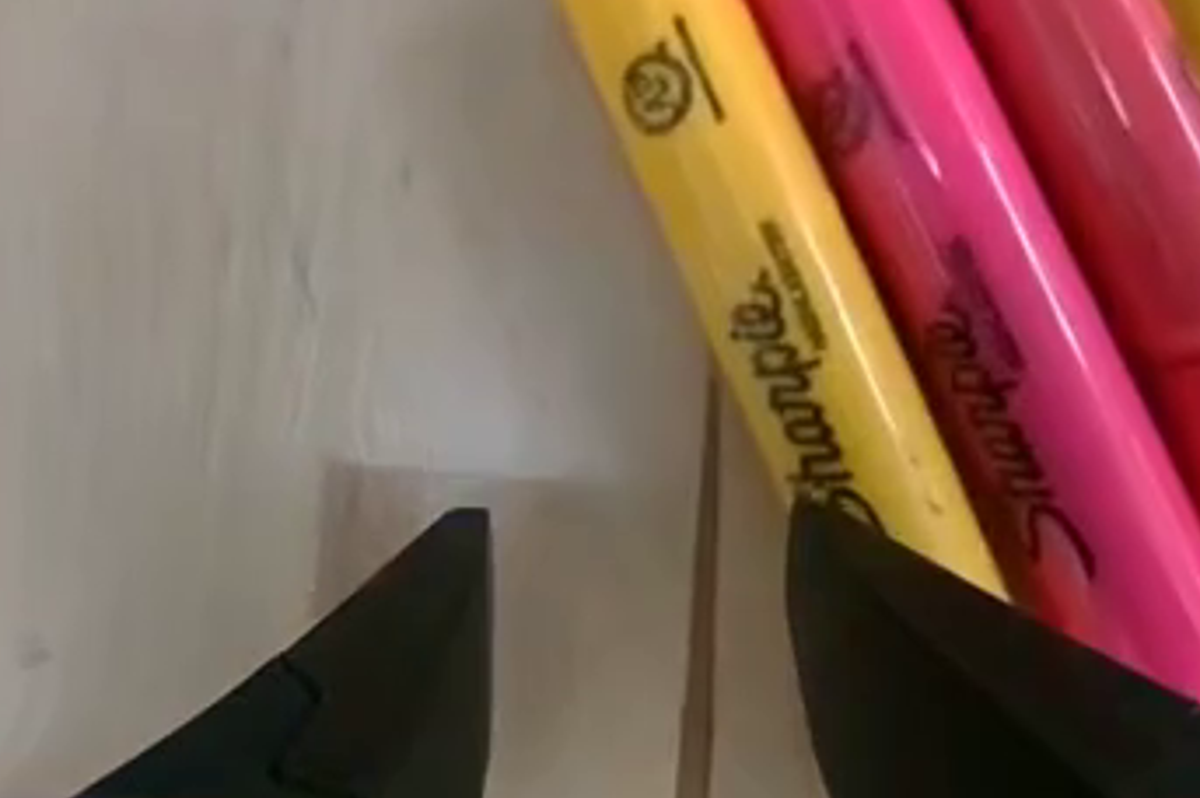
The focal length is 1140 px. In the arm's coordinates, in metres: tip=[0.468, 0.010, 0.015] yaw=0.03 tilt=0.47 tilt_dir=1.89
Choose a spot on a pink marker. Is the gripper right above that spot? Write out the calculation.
Pink marker: at (949, 327)
Going straight down, the gripper lands at: (670, 551)
Offset right in the picture ~ 0.028 m
Offset up in the picture ~ 0.023 m
Picture right, in the arm's axes = (cos(yaw), sin(yaw)) = (cos(0.03), sin(0.03)) = (1.000, 0.030)
Picture up, in the arm's axes = (-sin(yaw), cos(yaw)) = (-0.030, 1.000)
Move = offset right * picture right + offset up * picture up = 0.028 * (1.000, 0.030) + 0.023 * (-0.030, 1.000) = (0.027, 0.024) m
Target = tip + move = (0.468, 0.010) + (0.027, 0.024) = (0.495, 0.034) m
Length of the move = sqrt(0.027**2 + 0.024**2) = 0.036 m
Lined up (within 0.02 m)? 0.036 >= 0.02, so no
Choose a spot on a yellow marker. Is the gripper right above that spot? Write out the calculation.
Yellow marker: at (764, 295)
Going straight down, the gripper lands at: (670, 551)
Offset right in the picture ~ 0.010 m
Offset up in the picture ~ 0.026 m
Picture right, in the arm's axes = (cos(yaw), sin(yaw)) = (cos(0.03), sin(0.03)) = (1.000, 0.030)
Picture up, in the arm's axes = (-sin(yaw), cos(yaw)) = (-0.030, 1.000)
Move = offset right * picture right + offset up * picture up = 0.010 * (1.000, 0.030) + 0.026 * (-0.030, 1.000) = (0.009, 0.026) m
Target = tip + move = (0.468, 0.010) + (0.009, 0.026) = (0.477, 0.036) m
Length of the move = sqrt(0.009**2 + 0.026**2) = 0.028 m
Lined up (within 0.02 m)? 0.028 >= 0.02, so no
